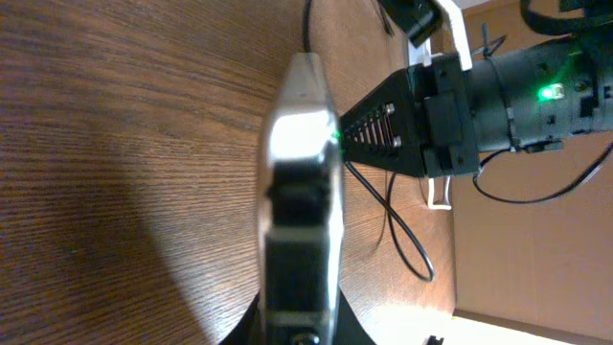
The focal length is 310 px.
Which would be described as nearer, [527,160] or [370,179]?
[370,179]

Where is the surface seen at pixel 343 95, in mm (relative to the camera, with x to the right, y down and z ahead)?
(34, -73, 291)

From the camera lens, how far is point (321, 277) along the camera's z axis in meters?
0.053

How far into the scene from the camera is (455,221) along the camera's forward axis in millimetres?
819

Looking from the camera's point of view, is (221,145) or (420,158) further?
(420,158)

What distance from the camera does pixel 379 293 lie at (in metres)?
0.337

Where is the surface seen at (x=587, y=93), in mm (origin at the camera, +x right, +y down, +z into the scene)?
(143, -41, 157)

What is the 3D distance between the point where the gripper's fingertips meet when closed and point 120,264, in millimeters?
73

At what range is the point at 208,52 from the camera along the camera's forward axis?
0.526 feet

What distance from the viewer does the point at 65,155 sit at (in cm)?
10.5

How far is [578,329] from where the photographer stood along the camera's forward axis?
27.22 inches

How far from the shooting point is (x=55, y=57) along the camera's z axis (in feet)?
0.344

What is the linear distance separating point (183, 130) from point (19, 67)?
59 millimetres

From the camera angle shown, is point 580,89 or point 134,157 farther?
point 580,89

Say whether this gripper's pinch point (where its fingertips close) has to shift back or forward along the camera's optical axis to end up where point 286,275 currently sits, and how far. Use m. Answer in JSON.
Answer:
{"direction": "back", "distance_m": 0.042}

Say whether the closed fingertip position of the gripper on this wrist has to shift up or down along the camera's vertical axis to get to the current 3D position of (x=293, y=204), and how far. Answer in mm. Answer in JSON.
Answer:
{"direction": "up", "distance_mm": 29}

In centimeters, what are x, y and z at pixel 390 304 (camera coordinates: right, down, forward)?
(9.8, 15.4, 36.5)

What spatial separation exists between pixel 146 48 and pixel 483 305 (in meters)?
0.922

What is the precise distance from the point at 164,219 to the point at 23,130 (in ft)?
0.186

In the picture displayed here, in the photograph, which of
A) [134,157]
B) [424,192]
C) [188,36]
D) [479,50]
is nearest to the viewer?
[134,157]

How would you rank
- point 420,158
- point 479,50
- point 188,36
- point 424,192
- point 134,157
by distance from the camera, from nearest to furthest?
point 134,157 → point 188,36 → point 420,158 → point 424,192 → point 479,50

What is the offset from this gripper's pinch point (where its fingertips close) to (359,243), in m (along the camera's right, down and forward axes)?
(0.051, 0.034, 0.205)

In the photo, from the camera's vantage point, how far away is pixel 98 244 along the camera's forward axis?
0.364ft

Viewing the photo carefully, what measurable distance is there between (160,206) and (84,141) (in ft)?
0.124

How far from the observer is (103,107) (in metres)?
0.116

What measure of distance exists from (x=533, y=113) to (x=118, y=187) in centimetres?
20.5

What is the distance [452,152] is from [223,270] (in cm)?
13.8
